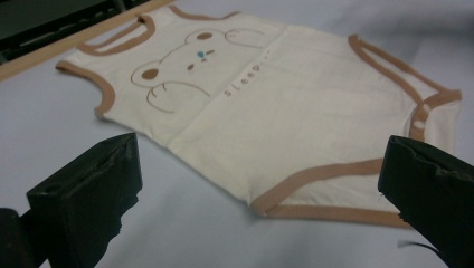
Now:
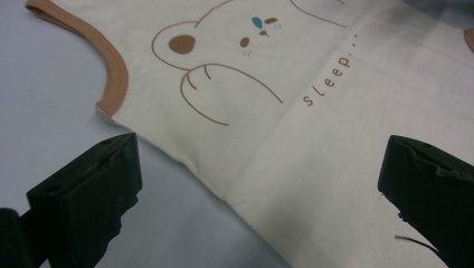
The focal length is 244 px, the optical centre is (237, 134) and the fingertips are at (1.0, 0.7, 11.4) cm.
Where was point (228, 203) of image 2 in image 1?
[169, 149]
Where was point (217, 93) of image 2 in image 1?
[169, 97]
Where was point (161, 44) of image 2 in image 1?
[137, 75]
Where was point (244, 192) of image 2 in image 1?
[178, 142]
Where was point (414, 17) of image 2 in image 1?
[312, 34]
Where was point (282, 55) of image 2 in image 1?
[214, 70]
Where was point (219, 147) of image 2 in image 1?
[167, 123]
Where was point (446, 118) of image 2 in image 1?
[323, 91]
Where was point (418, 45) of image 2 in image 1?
[312, 51]
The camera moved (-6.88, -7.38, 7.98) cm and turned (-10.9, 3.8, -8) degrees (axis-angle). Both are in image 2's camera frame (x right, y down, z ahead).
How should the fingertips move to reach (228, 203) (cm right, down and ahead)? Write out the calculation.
Match in image 1: (169, 149)
Lens distortion: small
Without the rotation = (169, 149) rotated by (10.9, -3.8, 8) degrees = (152, 91)
Parallax in y = 91 − 203 = -112 px
Pixels from centre = 91 − 134 = -43 px
Depth = (focal length × move down − pixels from centre × move ahead) ÷ parallax = (244 × (-7.38) − (-43) × 7.98) ÷ (-112) = (-1800.72 − (-343.14)) ÷ (-112) = -1457.58 ÷ (-112) = 13.0 cm
Right of the camera = (x − centre x) × depth ÷ focal length = (228 − 237) × 13.0 ÷ 244 = -0.5 cm
Down from the camera = (y − centre y) × depth ÷ focal length = (203 − 134) × 13.0 ÷ 244 = 3.7 cm
Offset = (right, down, depth) − fingertips = (-0.5, 3.7, 13.0) − (1.0, 0.7, 11.4) = (-1.5, 3.0, 1.6) cm
Between the fingers? no
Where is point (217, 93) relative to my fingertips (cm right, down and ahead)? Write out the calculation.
Match in image 1: (169, 97)
Lens distortion: small
Without the rotation = (169, 97) rotated by (10.9, -3.8, 8) degrees = (157, 35)
Parallax in x = 157 − 217 = -60 px
Pixels from centre = 157 − 237 = -80 px
Depth = (focal length × move right − pixels from centre × move ahead) ÷ parallax = (244 × (-6.88) − (-80) × 7.98) ÷ (-60) = (-1678.72 − (-638.4)) ÷ (-60) = -1040.32 ÷ (-60) = 17.3 cm
Right of the camera = (x − centre x) × depth ÷ focal length = (217 − 237) × 17.3 ÷ 244 = -1.4 cm
Down from the camera = (y − centre y) × depth ÷ focal length = (93 − 134) × 17.3 ÷ 244 = -2.9 cm
Offset = (right, down, depth) − fingertips = (-1.4, -2.9, 17.3) − (1.0, 0.7, 11.4) = (-2.4, -3.6, 5.9) cm
Between the fingers? no
